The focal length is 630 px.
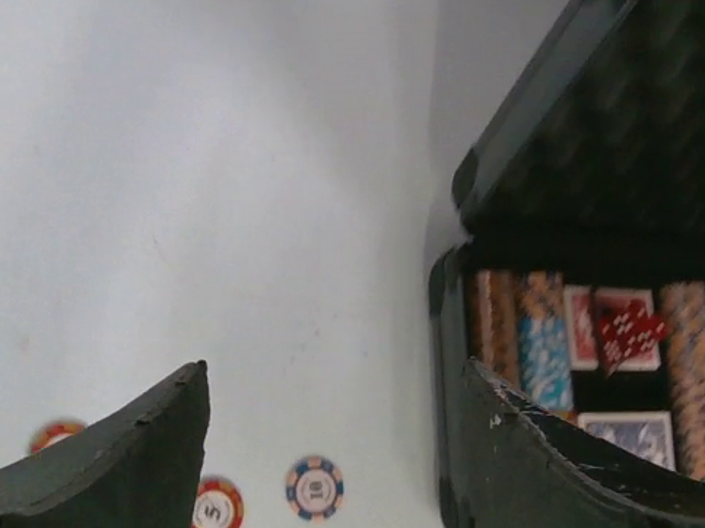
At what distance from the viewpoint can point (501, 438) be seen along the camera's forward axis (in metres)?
0.10

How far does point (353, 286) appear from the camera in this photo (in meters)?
0.47

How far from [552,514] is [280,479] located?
0.36 meters

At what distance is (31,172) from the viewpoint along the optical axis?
16.05 inches

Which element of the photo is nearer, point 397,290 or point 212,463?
point 212,463

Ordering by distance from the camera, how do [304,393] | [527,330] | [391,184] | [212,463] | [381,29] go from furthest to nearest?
[381,29] > [391,184] > [527,330] > [304,393] > [212,463]

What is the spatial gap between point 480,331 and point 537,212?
3.87 inches

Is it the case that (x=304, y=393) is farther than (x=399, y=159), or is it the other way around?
(x=399, y=159)

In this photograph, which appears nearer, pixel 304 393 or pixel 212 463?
pixel 212 463

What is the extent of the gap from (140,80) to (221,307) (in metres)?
0.17

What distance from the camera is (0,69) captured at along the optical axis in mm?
418

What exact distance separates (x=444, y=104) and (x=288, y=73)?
13.7 centimetres

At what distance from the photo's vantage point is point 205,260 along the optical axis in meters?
0.43

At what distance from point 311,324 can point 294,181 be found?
10.9 cm

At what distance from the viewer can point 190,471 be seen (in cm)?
12.3

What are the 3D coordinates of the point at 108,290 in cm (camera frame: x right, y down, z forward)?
(-15.9, 1.8, 40.6)

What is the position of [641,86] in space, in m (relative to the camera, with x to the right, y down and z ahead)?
(0.170, -0.104, 0.377)

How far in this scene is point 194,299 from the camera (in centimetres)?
42.5

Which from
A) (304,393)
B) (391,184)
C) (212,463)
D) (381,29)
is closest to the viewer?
(212,463)

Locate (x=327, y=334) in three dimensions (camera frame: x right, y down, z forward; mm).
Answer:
(-18, 51, 453)

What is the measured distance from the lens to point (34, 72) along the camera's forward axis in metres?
0.42

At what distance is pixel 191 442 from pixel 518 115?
0.34 meters

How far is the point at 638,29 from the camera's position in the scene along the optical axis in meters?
0.34
